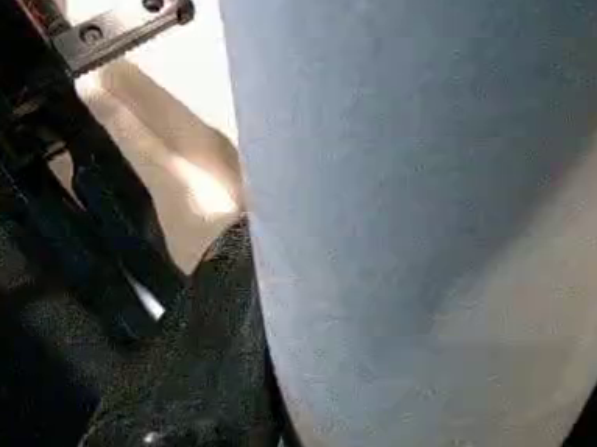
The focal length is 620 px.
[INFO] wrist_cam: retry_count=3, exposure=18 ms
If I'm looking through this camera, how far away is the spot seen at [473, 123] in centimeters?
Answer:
4.6 cm
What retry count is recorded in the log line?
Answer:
3
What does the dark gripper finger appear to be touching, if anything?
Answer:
A large, pale bluish-white object
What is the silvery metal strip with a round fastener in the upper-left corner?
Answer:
It appears to be a toothed metal rack belonging to the gripper mechanism.
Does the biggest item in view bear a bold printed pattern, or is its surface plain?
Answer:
Plain, with no bold pattern
